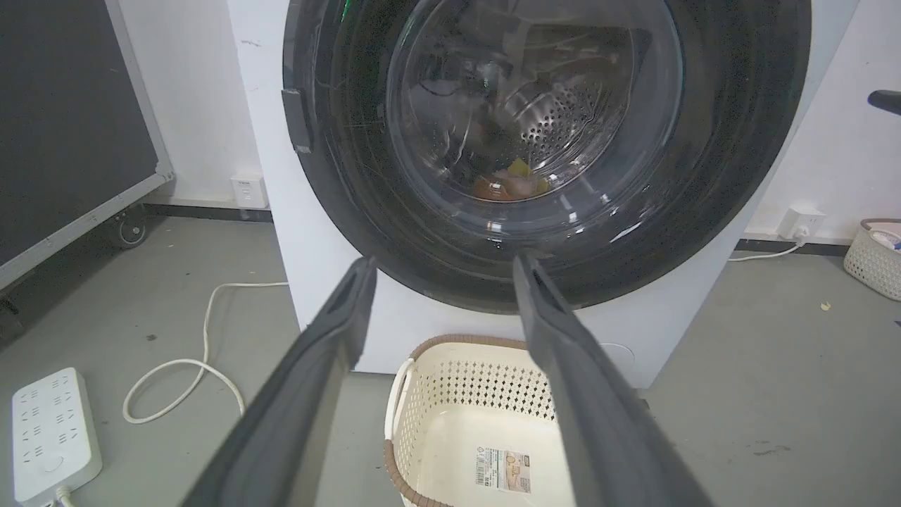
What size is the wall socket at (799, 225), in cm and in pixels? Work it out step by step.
True span ~ 11.1 cm
Opposite edges: (791, 240), (810, 207)
Span in pixels = sqrt((810 - 791)**2 + (240 - 207)**2) = 38 px
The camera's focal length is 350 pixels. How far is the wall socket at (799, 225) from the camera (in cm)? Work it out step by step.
Depth = focal length * true span / span in pixels = 350 * 11.1 / 38 = 102.2 cm
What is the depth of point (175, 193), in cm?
106.7
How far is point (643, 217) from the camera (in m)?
0.39
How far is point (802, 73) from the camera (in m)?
0.28
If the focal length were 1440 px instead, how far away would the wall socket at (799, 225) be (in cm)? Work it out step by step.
Depth = focal length * true span / span in pixels = 1440 * 11.1 / 38 = 420.6 cm
